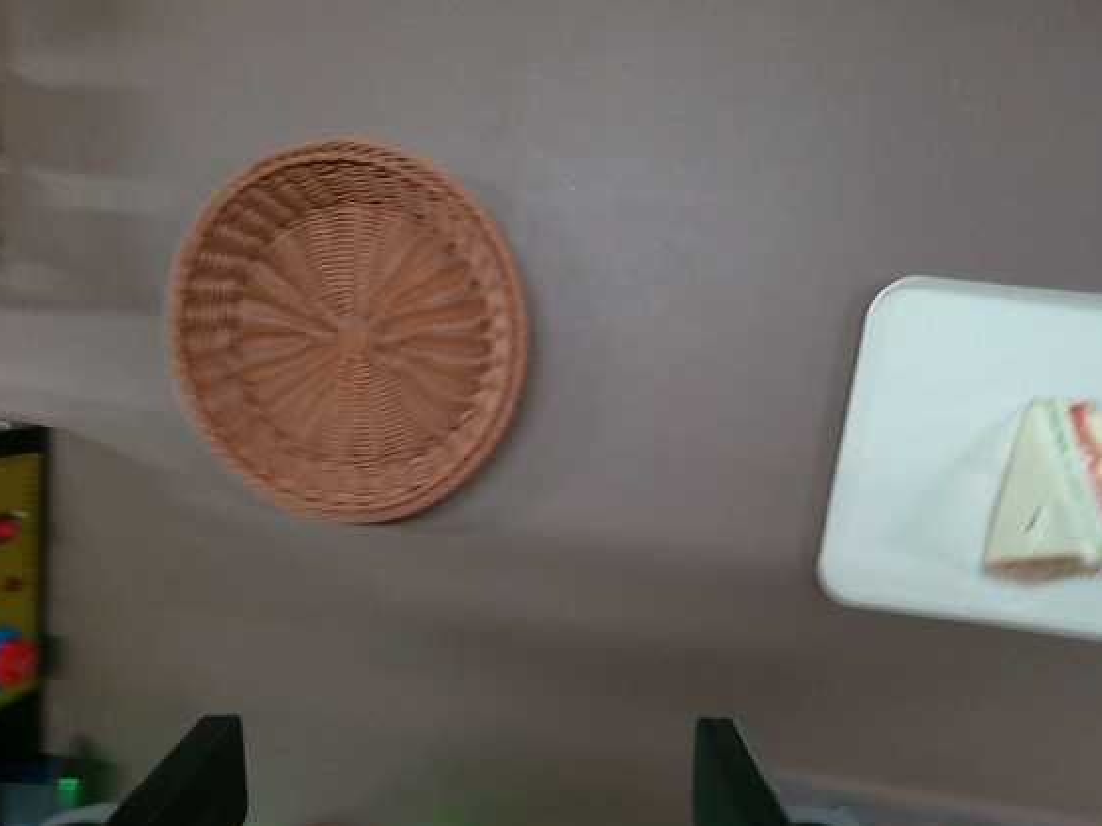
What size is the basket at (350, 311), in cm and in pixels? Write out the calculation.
Actual span ~ 29.2 cm
Edge pixels: (347, 141), (347, 520)
Span in pixels = 520 - 141 = 379 px
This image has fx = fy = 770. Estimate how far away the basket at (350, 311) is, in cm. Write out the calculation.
Depth = focal length * actual span / span in pixels = 770 * 29.2 / 379 = 59.3 cm
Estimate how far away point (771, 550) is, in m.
0.646
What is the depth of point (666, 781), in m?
0.693
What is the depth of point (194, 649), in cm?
72.1
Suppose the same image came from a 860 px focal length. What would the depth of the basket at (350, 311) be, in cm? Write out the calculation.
Depth = focal length * actual span / span in pixels = 860 * 29.2 / 379 = 66.3 cm
